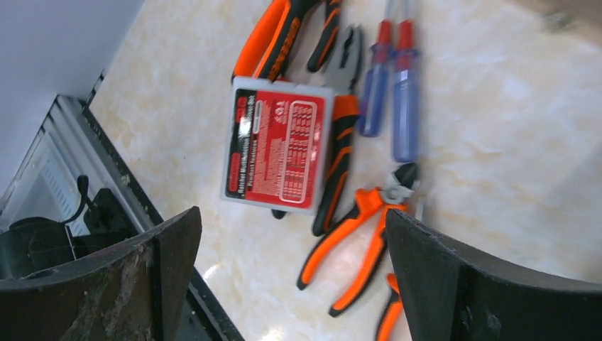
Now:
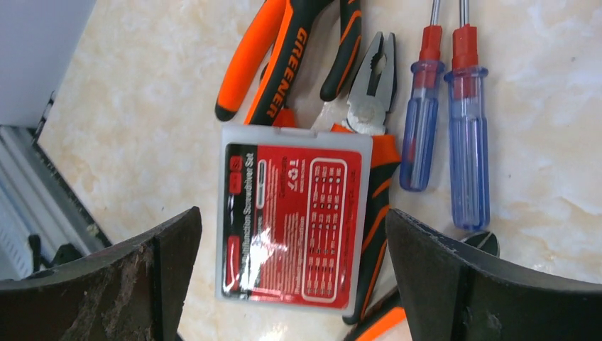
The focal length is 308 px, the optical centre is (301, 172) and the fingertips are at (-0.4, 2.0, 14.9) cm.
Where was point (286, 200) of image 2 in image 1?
[274, 129]
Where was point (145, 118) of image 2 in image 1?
[176, 88]
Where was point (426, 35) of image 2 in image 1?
[381, 27]
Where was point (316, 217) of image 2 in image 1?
[293, 141]
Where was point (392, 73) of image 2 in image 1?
[357, 53]
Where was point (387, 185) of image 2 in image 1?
[349, 132]
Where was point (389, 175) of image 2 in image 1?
[351, 125]
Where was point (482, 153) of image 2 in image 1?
[412, 108]
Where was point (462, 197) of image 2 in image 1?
[397, 138]
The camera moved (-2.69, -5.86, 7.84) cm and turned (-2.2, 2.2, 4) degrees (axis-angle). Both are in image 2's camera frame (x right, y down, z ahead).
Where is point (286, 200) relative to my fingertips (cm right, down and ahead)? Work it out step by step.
Match in image 1: (274, 129)
Lens distortion: small
Without the rotation = (274, 129) rotated by (2.2, -2.2, -4) degrees = (258, 119)
Shift in y = 119 - 200 = -81 px
Pixels from centre = 119 - 172 = -53 px
Depth = (focal length × move down - pixels from centre × move ahead) / shift = (308 × (-5.86) - (-53) × 7.84) / (-81) = (-1804.88 - (-415.52)) / (-81) = -1389.36 / (-81) = 17.2 cm
Right of the camera = (x - centre x) × depth / focal length = (286 - 301) × 17.2 / 308 = -0.8 cm
Down from the camera = (y - centre y) × depth / focal length = (200 - 172) × 17.2 / 308 = 1.6 cm
Offset = (right, down, depth) - fingertips = (-0.8, 1.6, 17.2) - (-0.4, 2.0, 14.9) = (-0.4, -0.4, 2.3) cm
Would the fingertips close on that exact spot? no
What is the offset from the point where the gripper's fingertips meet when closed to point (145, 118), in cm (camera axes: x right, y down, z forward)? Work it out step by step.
Match in image 1: (176, 88)
Lens distortion: small
Without the rotation = (176, 88) rotated by (2.2, -2.2, -4) degrees = (154, 83)
Shift in y = 83 - 118 = -35 px
Pixels from centre = 83 - 172 = -89 px
Depth = (focal length × move down - pixels from centre × move ahead) / shift = (308 × (-5.86) - (-89) × 7.84) / (-35) = (-1804.88 - (-697.76)) / (-35) = -1107.12 / (-35) = 31.6 cm
Right of the camera ≈ -16.2 cm
Down from the camera ≈ -5.5 cm
Offset = (right, down, depth) - fingertips = (-16.2, -5.5, 31.6) - (-0.4, 2.0, 14.9) = (-15.8, -7.5, 16.7) cm
Would the fingertips close on that exact spot? no
